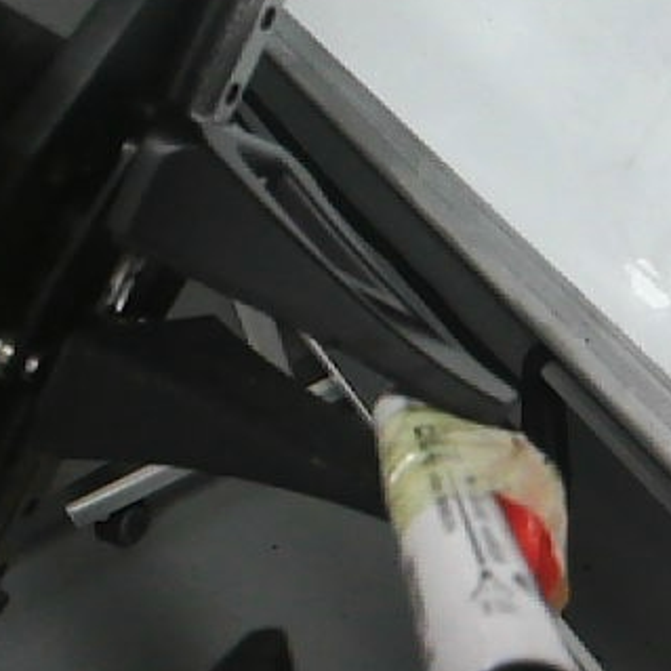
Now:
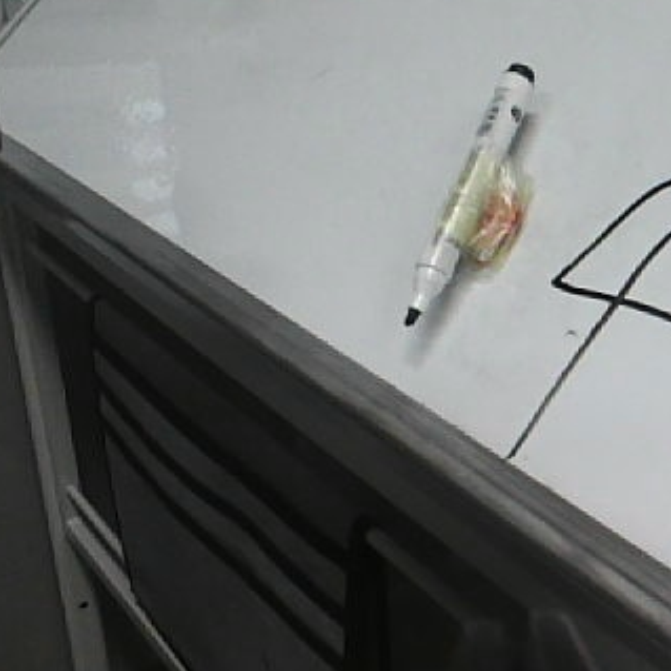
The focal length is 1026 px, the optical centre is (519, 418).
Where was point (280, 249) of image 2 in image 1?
[424, 47]
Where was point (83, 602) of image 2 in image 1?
hidden
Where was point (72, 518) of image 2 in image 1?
hidden
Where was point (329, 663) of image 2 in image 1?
hidden
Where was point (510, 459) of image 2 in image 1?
out of view
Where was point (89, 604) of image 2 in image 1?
hidden
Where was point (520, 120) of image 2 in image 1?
out of view
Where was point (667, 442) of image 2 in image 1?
out of view
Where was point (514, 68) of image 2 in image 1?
out of view
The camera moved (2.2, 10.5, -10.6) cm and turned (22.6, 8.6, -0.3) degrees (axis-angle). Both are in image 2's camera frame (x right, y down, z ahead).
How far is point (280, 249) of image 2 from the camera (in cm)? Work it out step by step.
Same point in image 1: (424, 47)
Lens distortion: small
Corrected for the turn = (424, 47) rotated by (-22.6, -8.6, 0.3) degrees = (275, 463)
Parallax in y = 463 - 249 = 214 px
Pixels from centre = 463 - 418 = 45 px
Depth = (focal length * move down - pixels from centre * move ahead) / parallax = (1026 * 10.5 - 45 * (-10.6)) / 214 = (10773 - (-477)) / 214 = 11250 / 214 = 52.6 cm
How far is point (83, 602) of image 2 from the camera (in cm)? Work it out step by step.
Same point in image 1: hidden, so can't triangulate
Estimated depth: about 121.1 cm
